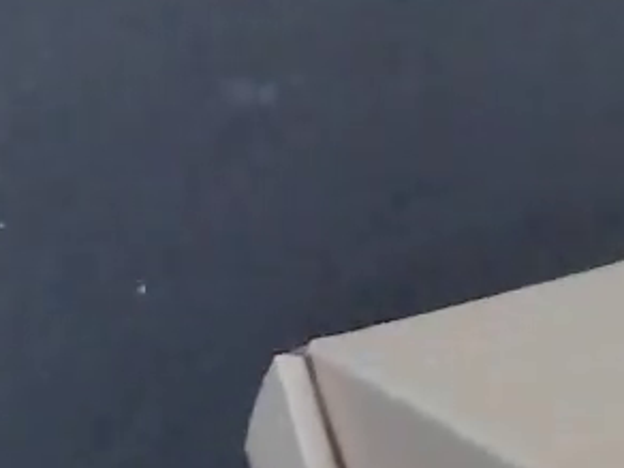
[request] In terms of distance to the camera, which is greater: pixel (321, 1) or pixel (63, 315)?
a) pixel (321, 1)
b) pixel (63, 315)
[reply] a) pixel (321, 1)
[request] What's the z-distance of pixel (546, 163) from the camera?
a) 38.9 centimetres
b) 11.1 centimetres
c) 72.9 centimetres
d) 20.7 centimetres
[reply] a) 38.9 centimetres
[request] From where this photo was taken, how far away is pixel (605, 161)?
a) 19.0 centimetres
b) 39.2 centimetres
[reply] b) 39.2 centimetres
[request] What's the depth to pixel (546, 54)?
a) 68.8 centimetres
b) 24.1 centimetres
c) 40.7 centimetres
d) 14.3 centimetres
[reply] c) 40.7 centimetres
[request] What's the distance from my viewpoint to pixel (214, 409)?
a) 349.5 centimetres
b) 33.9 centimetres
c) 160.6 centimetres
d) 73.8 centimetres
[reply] b) 33.9 centimetres
